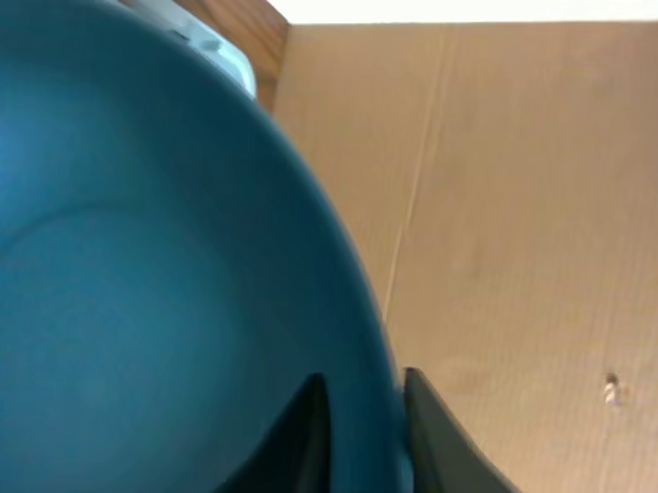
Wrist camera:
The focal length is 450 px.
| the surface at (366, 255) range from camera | 43.8 cm. |
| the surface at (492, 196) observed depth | 39.0 cm. |
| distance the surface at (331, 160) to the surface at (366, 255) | 10.8 cm. |
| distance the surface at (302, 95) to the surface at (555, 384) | 37.7 cm. |
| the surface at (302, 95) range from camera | 48.8 cm. |
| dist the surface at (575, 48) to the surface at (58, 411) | 43.3 cm. |
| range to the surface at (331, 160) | 46.5 cm. |
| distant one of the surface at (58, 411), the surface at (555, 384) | The surface at (555, 384). |
